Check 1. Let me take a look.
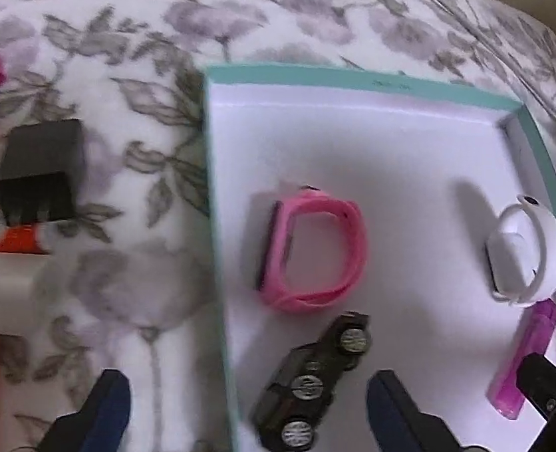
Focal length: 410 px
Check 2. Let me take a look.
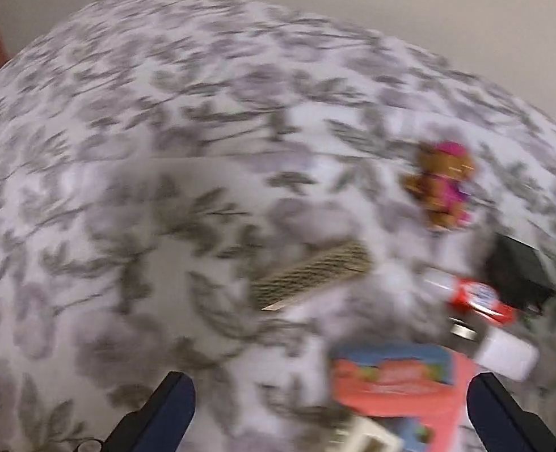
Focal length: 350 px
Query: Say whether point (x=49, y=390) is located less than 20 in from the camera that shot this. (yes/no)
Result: Yes.
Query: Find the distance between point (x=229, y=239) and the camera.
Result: Somewhere near 9.7 in.
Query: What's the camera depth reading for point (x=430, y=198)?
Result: It's about 9.4 in away.
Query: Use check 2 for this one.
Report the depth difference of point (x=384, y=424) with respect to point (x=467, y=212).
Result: Roughly -3.2 in.
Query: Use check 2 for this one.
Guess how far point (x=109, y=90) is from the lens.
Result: Estimated at 13.6 in.
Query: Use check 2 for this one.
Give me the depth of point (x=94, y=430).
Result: About 7.0 in from the camera.
